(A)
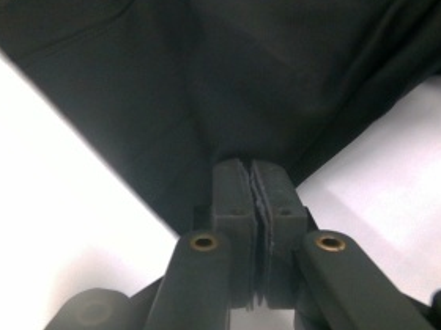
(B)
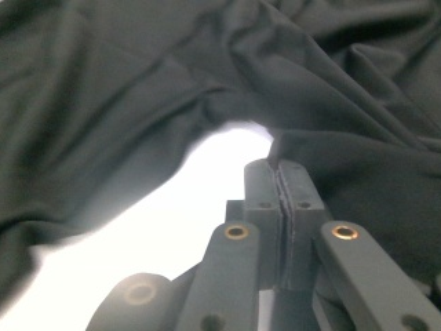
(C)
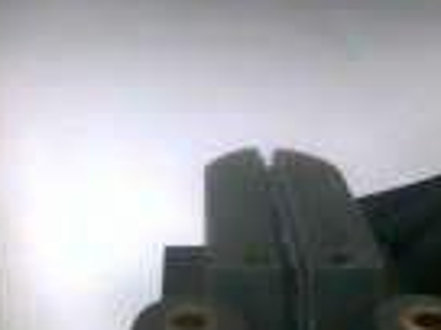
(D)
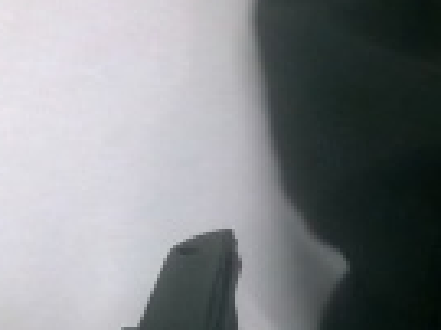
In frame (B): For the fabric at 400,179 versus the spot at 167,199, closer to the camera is the fabric at 400,179.
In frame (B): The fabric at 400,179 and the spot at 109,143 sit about 0.123 m from each other.
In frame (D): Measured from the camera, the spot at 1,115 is 0.157 m away.
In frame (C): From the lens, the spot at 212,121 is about 0.178 m away.
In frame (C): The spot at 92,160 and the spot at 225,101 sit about 0.037 m from each other.
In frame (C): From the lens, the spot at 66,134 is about 0.178 m away.
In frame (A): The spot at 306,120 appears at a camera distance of 0.108 m.
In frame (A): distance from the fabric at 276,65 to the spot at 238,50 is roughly 0.017 m
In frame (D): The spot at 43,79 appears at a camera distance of 0.162 m.
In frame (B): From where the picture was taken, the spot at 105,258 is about 0.119 m away.
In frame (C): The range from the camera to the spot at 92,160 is 0.173 m.
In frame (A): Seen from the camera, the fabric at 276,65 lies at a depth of 0.122 m.
